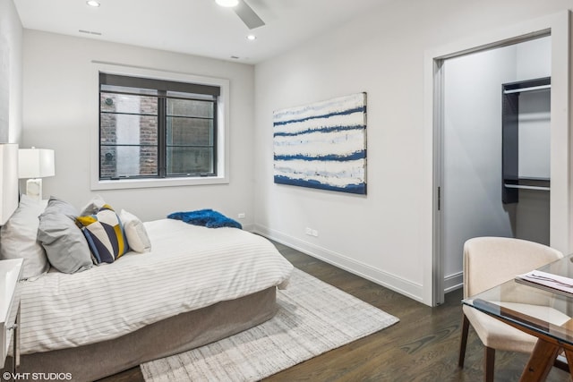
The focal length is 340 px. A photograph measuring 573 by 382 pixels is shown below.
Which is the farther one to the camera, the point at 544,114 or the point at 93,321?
the point at 544,114

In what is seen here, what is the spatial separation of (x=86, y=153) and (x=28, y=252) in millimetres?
2736

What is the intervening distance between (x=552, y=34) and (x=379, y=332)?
227cm

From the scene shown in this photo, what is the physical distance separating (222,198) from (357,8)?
3.24 m

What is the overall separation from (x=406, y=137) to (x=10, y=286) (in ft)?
9.59

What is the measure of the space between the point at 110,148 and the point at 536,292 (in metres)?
4.78

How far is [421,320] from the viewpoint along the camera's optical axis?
2.70 metres

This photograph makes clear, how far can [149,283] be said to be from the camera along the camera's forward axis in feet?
6.86

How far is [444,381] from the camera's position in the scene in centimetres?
197

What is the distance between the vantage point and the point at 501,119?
3604 millimetres

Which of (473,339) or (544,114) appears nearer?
(473,339)

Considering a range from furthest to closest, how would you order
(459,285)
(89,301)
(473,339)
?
(459,285), (473,339), (89,301)

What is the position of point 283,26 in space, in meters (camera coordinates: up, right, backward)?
(1.84, -0.03, -3.83)

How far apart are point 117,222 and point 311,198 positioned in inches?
98.4

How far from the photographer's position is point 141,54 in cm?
457

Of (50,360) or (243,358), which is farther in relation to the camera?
(243,358)

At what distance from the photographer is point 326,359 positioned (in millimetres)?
2205

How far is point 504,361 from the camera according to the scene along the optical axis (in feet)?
7.00

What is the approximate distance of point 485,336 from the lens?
1.68 meters

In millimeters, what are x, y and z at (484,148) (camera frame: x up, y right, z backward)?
(427, 2013, -3479)

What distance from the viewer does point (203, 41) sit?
4344mm

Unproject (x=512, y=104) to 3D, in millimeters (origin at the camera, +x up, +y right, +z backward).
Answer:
(924, 2407, -3648)

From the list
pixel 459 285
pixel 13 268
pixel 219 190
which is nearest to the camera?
pixel 13 268
